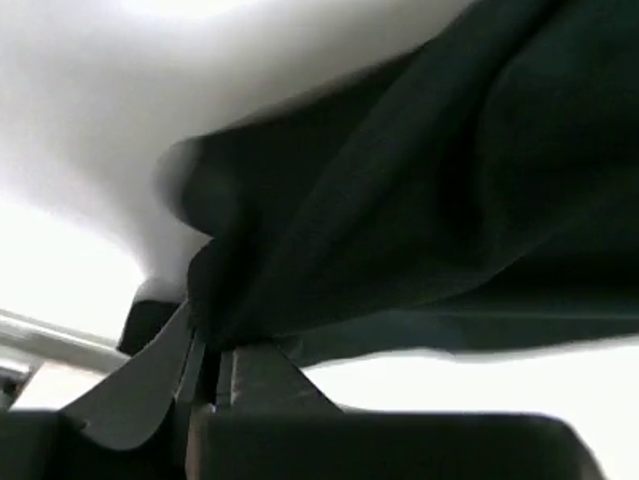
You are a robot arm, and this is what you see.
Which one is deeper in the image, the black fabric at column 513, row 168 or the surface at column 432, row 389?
the surface at column 432, row 389
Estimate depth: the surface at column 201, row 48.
8.0 in
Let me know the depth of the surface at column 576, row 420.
17.1 in
